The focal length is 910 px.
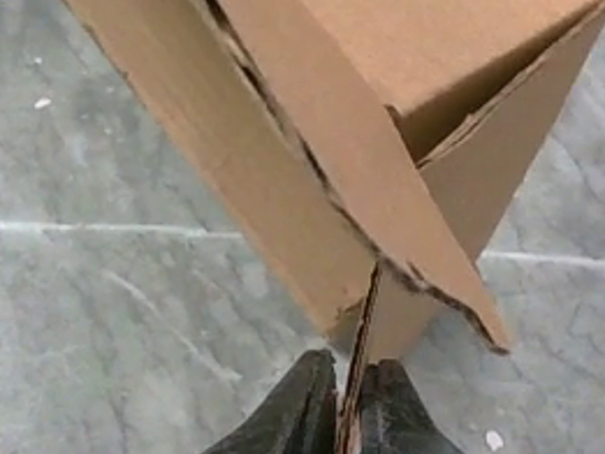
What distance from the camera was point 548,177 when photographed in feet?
0.804

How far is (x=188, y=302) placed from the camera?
0.785 feet

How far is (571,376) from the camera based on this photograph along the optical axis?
0.225m

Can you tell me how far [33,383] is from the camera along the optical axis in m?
0.234

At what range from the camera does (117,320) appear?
239mm

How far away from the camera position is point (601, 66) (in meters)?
0.256

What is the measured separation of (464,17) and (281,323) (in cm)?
10.8

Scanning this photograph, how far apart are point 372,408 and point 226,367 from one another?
0.119 metres

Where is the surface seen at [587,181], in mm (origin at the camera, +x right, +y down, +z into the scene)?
(78, -12, 244)

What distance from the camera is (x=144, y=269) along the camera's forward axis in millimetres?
243

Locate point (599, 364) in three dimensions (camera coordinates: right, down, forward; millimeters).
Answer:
(76, 35, 226)

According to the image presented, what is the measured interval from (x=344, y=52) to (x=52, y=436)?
133mm

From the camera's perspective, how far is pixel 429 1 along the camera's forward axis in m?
0.152

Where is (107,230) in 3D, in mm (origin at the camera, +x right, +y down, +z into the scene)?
(-51, 1, 248)

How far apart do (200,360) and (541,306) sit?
89mm

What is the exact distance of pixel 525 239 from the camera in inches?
9.40
